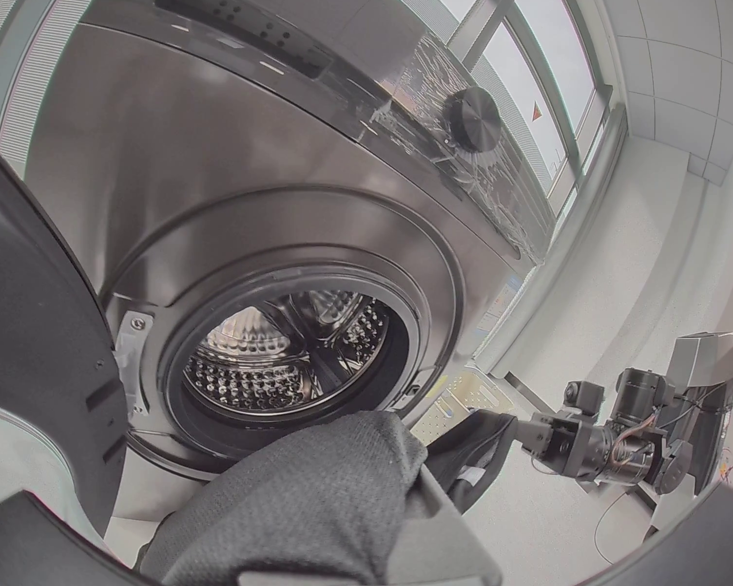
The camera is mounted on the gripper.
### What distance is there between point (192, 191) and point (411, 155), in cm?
Roughly 16.2 cm.

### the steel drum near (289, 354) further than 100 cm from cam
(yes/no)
No.

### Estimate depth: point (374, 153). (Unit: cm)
Roughly 17.3 cm.

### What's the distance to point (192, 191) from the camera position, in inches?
Roughly 5.2 in.

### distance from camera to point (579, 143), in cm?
Roughly 148.5 cm.

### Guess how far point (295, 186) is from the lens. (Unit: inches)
Roughly 6.5 in.

